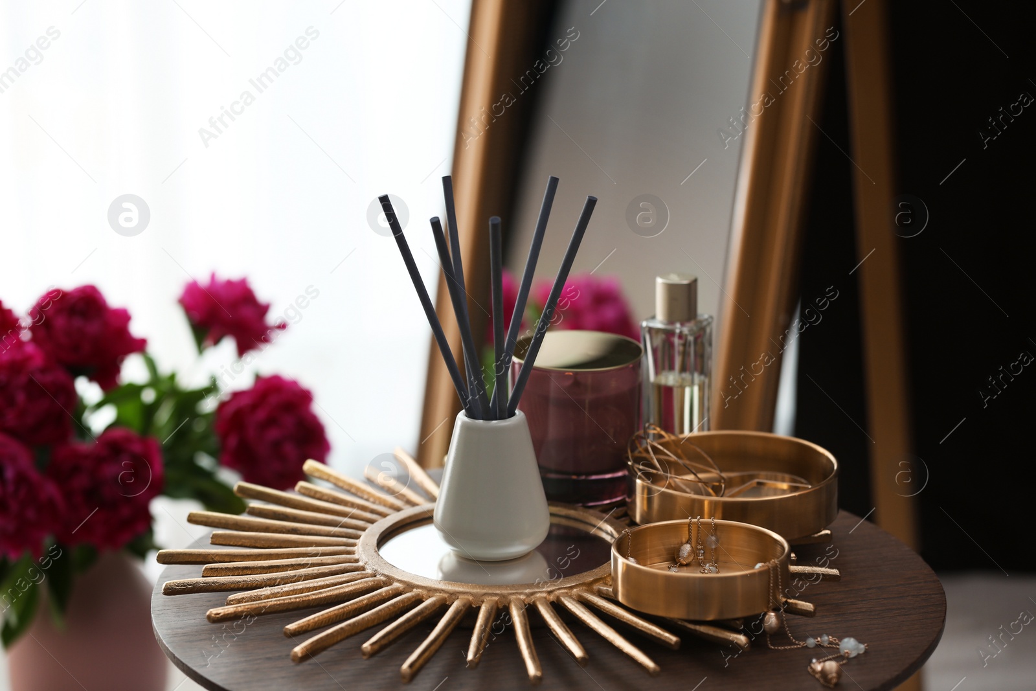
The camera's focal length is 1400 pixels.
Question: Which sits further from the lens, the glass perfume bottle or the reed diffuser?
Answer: the glass perfume bottle

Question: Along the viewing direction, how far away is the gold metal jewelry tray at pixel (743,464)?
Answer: I'd estimate 87.0 centimetres.

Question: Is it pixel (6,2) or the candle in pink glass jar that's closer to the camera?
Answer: That would be the candle in pink glass jar.

